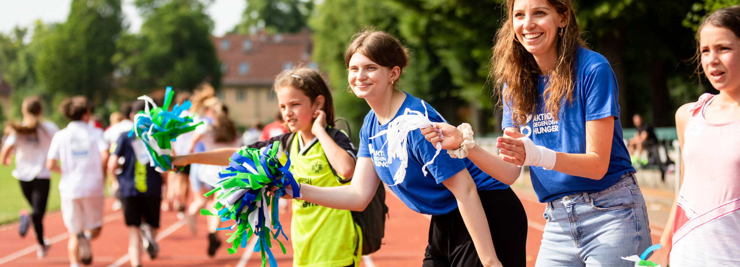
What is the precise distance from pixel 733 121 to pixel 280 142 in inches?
95.2

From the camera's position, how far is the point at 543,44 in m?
2.42

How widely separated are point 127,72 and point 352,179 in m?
59.5

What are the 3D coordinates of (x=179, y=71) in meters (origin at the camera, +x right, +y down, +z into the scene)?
(-17.07, -5.58, 55.25)

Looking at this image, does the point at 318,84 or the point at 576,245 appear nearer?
the point at 576,245

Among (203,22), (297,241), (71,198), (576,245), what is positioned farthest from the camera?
(203,22)

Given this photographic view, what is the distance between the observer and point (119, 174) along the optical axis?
7.04 meters

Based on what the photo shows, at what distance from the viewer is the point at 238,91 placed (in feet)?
222

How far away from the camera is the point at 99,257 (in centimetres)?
814

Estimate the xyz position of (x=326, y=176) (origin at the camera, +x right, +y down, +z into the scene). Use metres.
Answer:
(-0.25, 0.25, 3.52)

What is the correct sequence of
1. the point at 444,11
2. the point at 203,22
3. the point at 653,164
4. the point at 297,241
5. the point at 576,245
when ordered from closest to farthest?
the point at 576,245
the point at 297,241
the point at 653,164
the point at 444,11
the point at 203,22

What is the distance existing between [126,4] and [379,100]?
62.1m

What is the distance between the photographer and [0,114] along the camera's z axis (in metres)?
57.1

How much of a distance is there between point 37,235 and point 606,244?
25.0ft

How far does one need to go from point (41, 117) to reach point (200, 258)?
9.19 ft

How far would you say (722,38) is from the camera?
2.30 meters

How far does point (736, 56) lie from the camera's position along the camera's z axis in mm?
2283

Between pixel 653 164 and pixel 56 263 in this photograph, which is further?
pixel 653 164

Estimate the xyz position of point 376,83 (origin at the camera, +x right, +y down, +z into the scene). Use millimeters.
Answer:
(31, -229, 2803)

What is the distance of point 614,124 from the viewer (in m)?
2.29

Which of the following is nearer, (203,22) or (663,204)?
(663,204)

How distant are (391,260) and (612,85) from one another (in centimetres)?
580

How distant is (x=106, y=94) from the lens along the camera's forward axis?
58.2m
